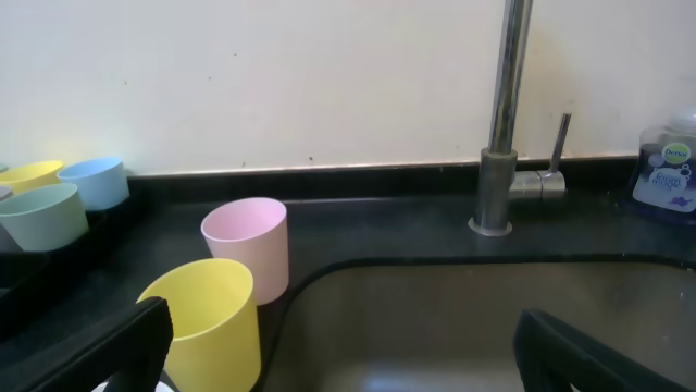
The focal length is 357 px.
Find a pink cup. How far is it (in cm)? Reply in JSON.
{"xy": [247, 246], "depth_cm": 28.3}
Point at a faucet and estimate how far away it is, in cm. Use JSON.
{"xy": [506, 108], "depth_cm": 34.2}
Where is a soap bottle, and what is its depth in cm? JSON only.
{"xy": [665, 163], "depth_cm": 38.0}
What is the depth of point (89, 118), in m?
0.487
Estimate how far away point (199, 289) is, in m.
0.255
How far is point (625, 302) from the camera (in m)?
0.341
